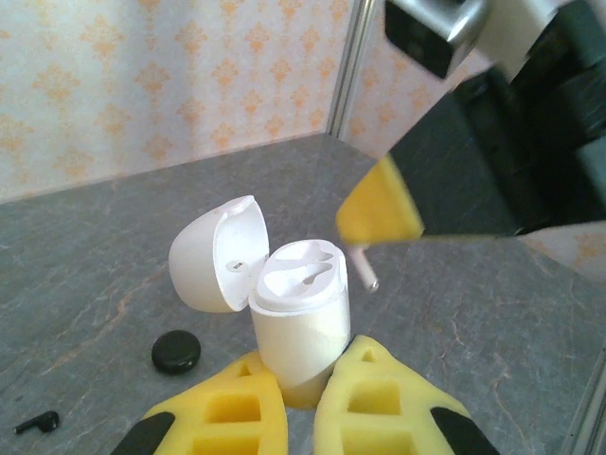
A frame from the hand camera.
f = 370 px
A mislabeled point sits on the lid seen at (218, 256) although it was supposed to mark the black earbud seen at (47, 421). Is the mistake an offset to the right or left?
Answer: right
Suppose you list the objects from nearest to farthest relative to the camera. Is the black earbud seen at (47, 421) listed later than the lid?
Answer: yes
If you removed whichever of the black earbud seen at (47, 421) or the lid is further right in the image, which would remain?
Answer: the black earbud
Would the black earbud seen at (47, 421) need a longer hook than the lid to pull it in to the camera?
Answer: yes
